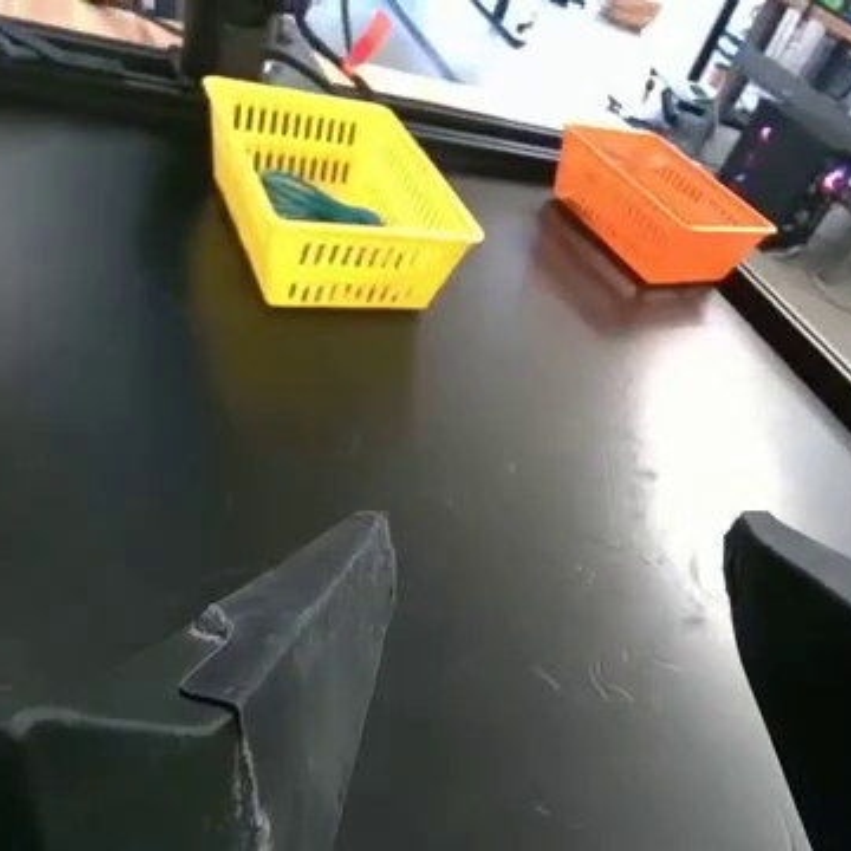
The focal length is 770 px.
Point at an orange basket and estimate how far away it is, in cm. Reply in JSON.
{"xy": [674, 223], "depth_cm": 53.3}
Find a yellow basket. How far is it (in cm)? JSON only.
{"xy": [339, 140], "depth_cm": 48.8}
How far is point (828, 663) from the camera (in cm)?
8.0
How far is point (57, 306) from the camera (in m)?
0.330
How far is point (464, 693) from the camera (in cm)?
26.9
